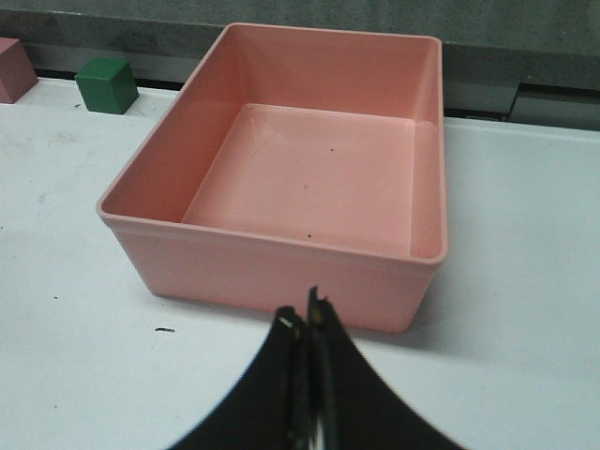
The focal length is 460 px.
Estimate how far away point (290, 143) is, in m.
0.53
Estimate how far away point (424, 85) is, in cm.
51.7
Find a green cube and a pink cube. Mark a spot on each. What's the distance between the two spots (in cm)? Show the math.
Green cube: at (105, 80), depth ≈ 55.2 cm
Pink cube: at (17, 75), depth ≈ 60.4 cm
Gap in the image plane ≈ 13.7 cm
Depth gap = 60.4 - 55.2 = 5.2 cm
Distance = sqrt(gap in the image plane^2 + depth gap^2) = sqrt(13.7^2 + 5.2^2) = 14.7 cm
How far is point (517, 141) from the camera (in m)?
0.54
